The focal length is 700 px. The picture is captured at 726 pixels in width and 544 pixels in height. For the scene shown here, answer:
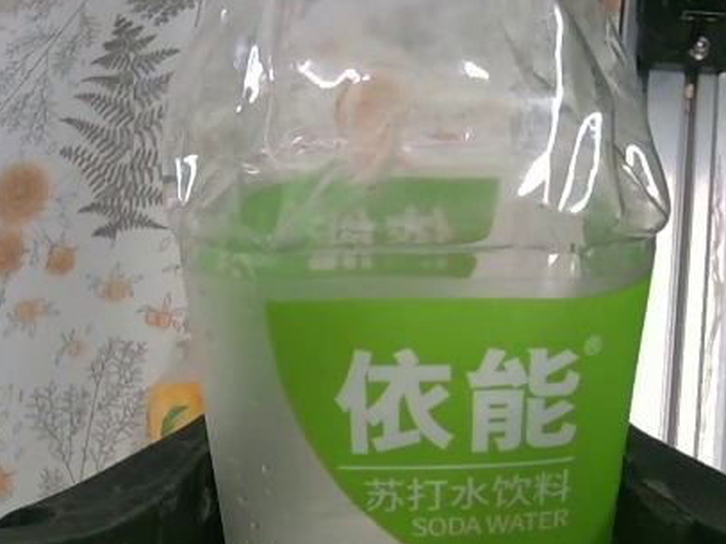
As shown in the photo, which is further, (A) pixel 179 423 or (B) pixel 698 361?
(B) pixel 698 361

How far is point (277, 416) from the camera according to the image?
0.076 metres

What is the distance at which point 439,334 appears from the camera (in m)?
0.070

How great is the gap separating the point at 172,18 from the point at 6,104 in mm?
125

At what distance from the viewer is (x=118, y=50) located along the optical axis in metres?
0.486

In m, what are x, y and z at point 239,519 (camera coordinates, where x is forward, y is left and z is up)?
(0.086, 0.015, -0.031)

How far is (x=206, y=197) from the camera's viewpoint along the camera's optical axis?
0.075 meters

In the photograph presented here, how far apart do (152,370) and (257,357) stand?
376 millimetres

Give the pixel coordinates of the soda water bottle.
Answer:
[420, 282]

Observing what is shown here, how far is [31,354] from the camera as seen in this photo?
442 millimetres

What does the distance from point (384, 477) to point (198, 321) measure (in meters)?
0.027

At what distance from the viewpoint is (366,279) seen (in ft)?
0.228

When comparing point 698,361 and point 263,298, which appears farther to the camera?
point 698,361

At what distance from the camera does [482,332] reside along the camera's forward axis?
0.070 meters

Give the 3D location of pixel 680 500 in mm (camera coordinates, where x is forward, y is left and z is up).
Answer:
(77, -37, -26)

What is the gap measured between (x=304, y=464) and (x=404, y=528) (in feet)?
0.044

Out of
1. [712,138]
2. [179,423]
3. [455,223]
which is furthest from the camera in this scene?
[712,138]

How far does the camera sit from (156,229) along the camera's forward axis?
17.74 inches
